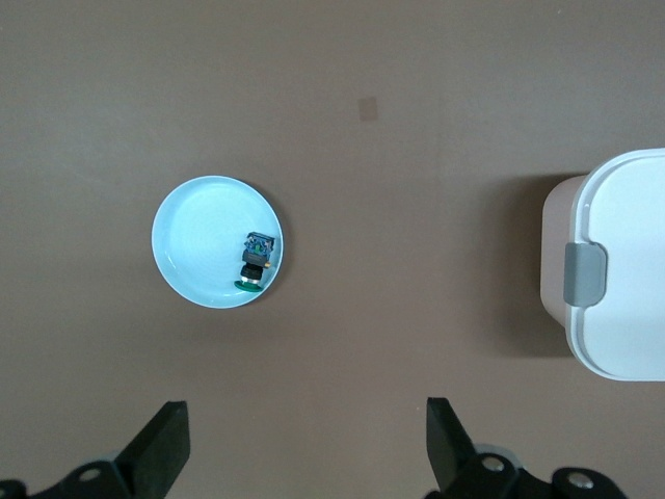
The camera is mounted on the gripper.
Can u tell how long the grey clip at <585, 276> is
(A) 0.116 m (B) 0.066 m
B

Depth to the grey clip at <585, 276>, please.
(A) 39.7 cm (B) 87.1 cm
A

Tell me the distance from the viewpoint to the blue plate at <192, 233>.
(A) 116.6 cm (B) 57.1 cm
B

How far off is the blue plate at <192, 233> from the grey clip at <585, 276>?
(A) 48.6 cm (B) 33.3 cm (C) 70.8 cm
A

